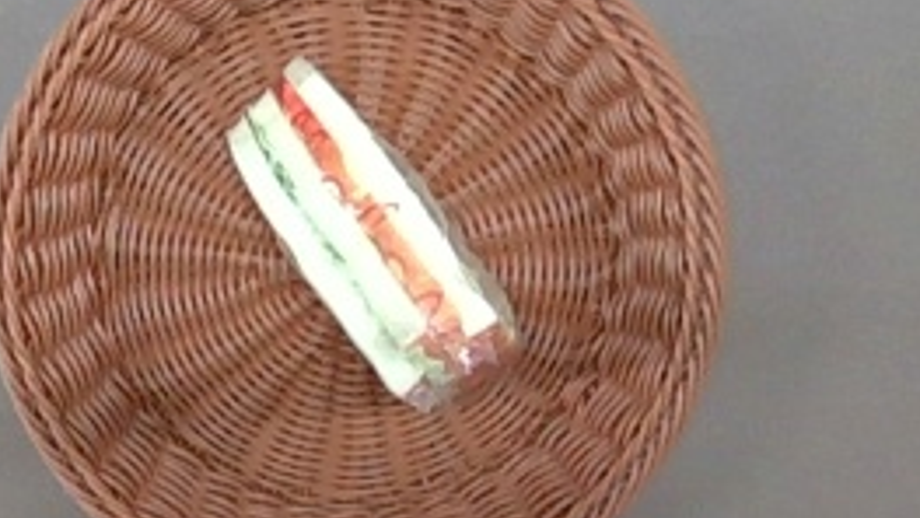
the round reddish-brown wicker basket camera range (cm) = 58.8
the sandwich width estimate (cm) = 5.4
